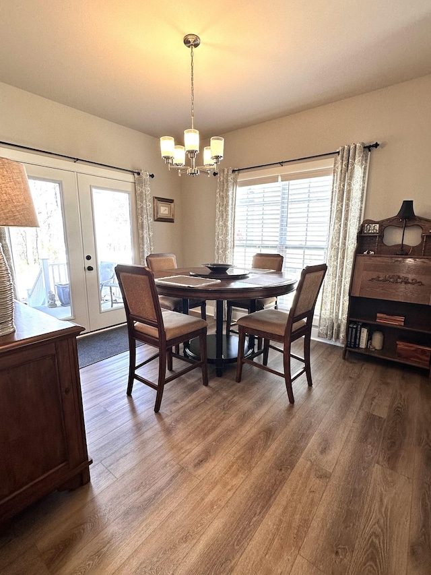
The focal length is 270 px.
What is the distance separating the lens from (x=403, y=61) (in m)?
2.26

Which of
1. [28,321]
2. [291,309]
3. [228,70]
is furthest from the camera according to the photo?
[228,70]

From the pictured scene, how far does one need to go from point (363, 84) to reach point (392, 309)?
2.26 metres

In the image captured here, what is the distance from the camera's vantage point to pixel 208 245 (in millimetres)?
4316

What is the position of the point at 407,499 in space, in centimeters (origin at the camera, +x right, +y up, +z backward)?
(92, -101, -128)

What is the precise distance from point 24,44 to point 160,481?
125 inches

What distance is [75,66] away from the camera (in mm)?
2322

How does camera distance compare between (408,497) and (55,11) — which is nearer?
(408,497)

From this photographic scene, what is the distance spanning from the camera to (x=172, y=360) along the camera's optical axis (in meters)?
2.68

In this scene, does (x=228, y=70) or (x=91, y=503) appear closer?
(x=91, y=503)

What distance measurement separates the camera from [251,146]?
3621mm

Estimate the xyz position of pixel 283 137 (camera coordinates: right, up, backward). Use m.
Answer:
(0.86, 1.87, -3.34)

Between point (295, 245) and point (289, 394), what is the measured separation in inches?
80.5

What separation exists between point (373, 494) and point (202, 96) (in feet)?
11.6

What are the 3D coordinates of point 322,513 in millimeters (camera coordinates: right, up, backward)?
(487, -1022, -1207)

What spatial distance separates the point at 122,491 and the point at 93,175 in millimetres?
3288

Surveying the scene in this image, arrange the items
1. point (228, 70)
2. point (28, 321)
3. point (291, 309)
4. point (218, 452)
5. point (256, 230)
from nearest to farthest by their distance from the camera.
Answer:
point (28, 321) < point (218, 452) < point (291, 309) < point (228, 70) < point (256, 230)

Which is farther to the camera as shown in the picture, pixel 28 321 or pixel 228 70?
pixel 228 70

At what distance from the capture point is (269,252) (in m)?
3.69

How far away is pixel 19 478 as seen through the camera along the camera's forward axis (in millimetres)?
1097

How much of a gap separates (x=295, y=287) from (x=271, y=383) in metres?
0.85

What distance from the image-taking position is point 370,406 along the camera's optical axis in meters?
1.98

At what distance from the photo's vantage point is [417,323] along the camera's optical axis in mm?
2641
